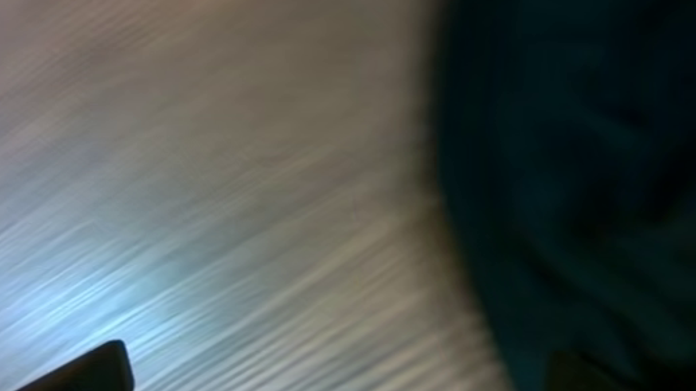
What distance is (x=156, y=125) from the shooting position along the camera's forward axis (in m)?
0.198

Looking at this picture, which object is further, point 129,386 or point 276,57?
point 276,57

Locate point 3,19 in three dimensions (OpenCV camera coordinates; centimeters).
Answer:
(-16.2, -8.3, 20.4)

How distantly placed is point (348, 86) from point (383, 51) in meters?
0.021

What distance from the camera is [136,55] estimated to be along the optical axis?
0.198 metres

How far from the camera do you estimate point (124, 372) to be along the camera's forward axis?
0.091 metres

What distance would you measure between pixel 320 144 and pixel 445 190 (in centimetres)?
5.7

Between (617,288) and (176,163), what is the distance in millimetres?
197

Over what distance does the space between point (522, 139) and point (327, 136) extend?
3.23 inches

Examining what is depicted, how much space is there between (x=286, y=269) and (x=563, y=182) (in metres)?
0.123

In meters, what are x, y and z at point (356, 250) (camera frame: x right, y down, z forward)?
(0.004, 0.024, 0.189)

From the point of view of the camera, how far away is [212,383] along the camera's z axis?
196mm

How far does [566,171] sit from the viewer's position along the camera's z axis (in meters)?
0.181

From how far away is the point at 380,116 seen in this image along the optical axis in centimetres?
18.8

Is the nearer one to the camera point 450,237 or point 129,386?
point 129,386

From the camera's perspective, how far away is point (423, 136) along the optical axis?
186 millimetres

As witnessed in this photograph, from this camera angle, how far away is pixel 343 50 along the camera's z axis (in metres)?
0.189

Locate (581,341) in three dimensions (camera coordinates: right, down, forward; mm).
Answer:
(98, 61, 181)

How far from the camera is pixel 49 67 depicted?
7.96 inches

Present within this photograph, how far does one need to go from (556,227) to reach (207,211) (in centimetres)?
15.1
